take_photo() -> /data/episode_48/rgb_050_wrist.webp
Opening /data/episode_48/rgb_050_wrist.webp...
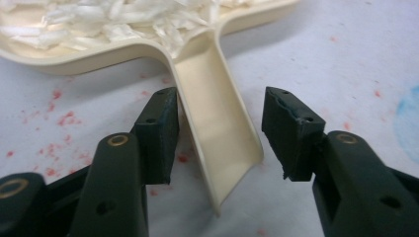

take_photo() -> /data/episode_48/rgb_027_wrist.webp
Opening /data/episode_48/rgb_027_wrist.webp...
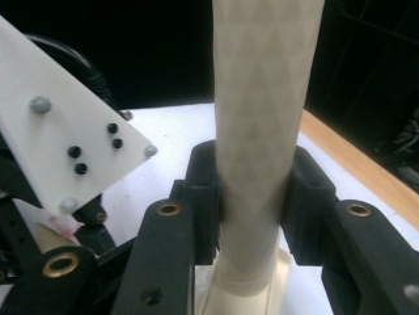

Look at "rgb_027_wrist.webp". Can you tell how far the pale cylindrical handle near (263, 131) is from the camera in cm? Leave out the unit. 7.0
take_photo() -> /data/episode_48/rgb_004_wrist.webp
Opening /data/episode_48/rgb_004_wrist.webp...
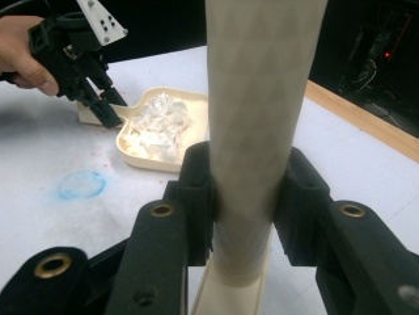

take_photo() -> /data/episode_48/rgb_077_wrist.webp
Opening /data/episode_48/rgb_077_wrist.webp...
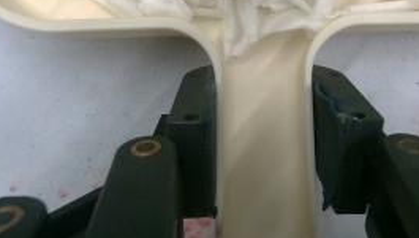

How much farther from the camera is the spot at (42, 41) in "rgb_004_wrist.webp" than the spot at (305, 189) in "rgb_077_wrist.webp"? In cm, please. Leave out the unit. 21.3
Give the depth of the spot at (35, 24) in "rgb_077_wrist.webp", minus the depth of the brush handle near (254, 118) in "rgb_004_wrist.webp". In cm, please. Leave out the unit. 2.2
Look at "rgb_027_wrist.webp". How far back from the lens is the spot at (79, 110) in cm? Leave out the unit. 10.5
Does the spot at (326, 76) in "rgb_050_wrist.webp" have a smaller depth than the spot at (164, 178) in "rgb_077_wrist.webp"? No
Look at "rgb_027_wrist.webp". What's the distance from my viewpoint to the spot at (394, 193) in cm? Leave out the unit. 37.1
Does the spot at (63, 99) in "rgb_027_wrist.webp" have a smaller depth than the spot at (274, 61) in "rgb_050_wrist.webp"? Yes
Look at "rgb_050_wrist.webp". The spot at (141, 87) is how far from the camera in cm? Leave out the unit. 11.3
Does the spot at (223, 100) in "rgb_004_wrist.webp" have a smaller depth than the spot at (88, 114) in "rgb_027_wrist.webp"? Yes
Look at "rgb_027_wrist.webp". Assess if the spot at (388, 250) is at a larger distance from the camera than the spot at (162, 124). No
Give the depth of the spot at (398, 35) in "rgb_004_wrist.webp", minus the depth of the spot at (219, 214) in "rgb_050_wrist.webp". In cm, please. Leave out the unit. 158.3
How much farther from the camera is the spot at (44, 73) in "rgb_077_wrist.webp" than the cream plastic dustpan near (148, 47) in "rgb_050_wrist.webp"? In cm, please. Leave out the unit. 2.2
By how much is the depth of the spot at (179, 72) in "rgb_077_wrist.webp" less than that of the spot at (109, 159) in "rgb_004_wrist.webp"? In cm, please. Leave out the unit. 23.9
